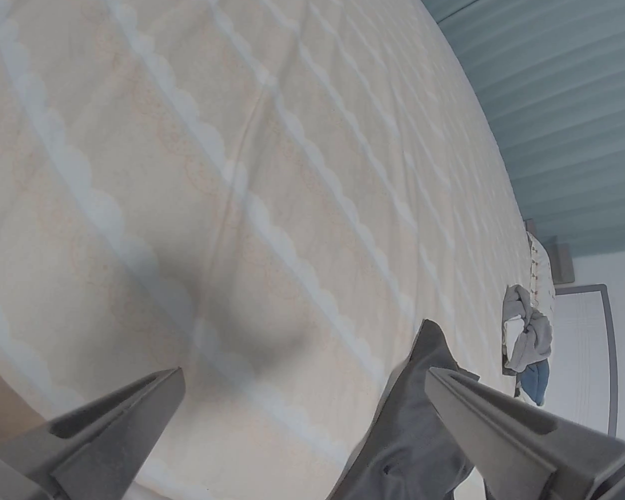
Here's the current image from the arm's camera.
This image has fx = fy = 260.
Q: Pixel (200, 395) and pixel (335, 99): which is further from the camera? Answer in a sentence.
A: I'd go with pixel (335, 99).
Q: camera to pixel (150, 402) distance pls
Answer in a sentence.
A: It's about 6.6 cm away.
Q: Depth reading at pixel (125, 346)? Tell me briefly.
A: Somewhere near 10.2 cm.
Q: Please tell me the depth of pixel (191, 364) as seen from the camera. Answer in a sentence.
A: I'd say 12.2 cm.
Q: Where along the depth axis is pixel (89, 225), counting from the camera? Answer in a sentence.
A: I'd estimate 9.9 cm.
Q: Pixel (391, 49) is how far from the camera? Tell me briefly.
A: Maybe 36.3 cm.
